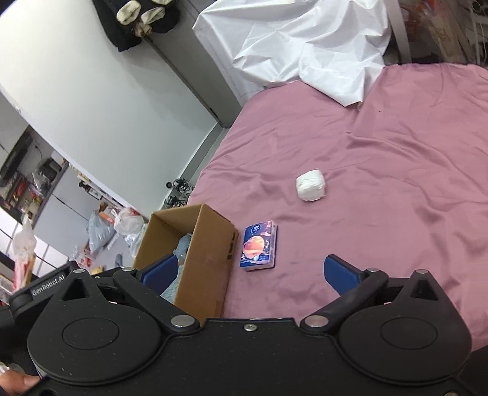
Query: i wonder if the white crumpled wad is wider than 4 inches
(Y/N)
Result: N
Query: what is distance of the white crumpled wad to the camera
Result: ~12.7 inches
Query: The white sheet — depth?
Result: ~22.7 inches
